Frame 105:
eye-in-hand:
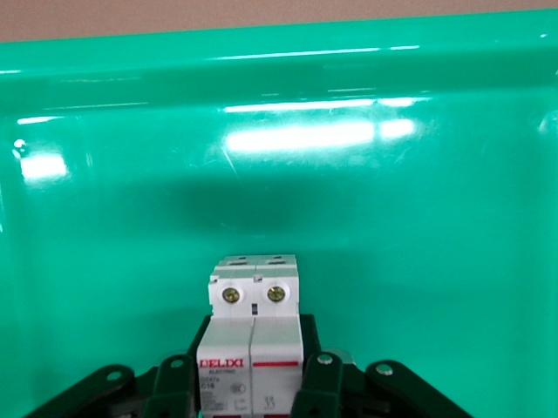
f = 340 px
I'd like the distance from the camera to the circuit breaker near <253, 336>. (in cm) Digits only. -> 12.1
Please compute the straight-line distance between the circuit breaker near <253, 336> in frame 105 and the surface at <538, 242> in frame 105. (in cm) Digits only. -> 15.2
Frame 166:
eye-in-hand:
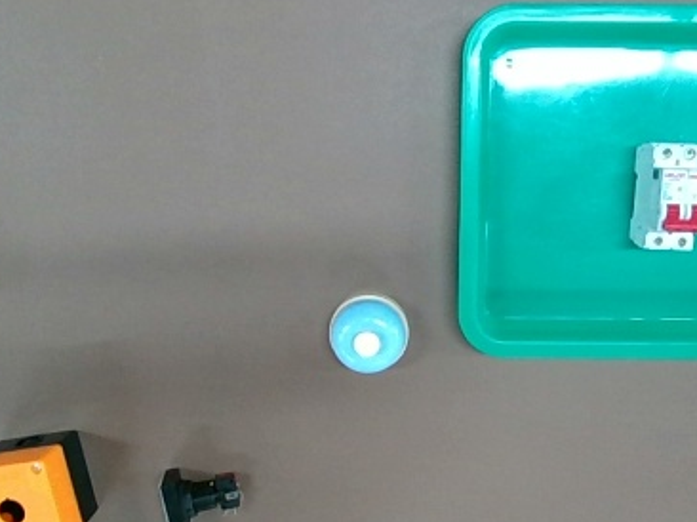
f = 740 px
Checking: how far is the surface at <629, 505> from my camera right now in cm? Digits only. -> 60.8
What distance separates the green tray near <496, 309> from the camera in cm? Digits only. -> 58.8
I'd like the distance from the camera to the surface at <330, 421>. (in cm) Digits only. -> 61.9
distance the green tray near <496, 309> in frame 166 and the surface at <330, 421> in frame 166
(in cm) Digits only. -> 16.8
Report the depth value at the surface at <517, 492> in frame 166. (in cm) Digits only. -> 61.5
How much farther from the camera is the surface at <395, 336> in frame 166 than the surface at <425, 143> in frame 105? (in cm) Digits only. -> 40.4
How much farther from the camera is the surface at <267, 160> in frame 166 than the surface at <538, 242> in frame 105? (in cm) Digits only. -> 41.6
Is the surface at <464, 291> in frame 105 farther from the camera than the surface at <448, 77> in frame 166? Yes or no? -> no
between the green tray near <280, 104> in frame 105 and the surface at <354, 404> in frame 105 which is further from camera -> green tray near <280, 104> in frame 105
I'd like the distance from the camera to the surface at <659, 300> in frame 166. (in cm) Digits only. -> 57.6
